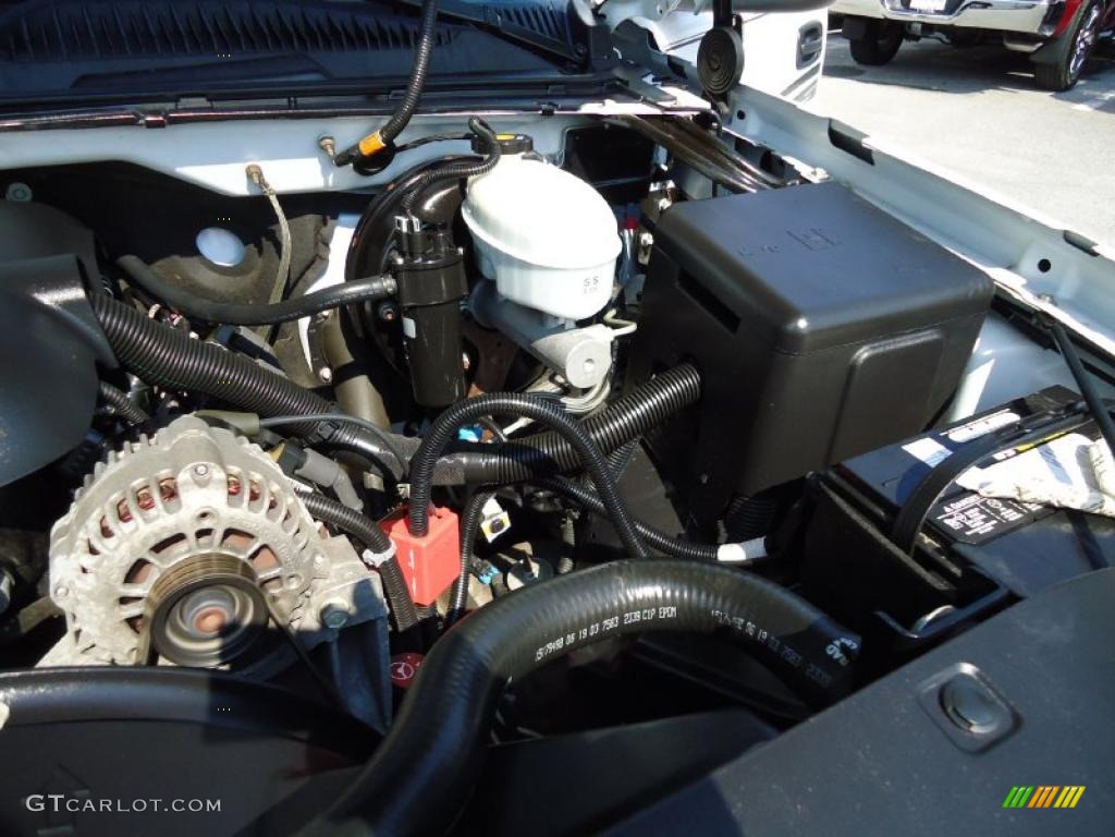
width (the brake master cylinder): 121 mm
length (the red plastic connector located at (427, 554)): 72 mm
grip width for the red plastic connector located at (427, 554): 47 mm
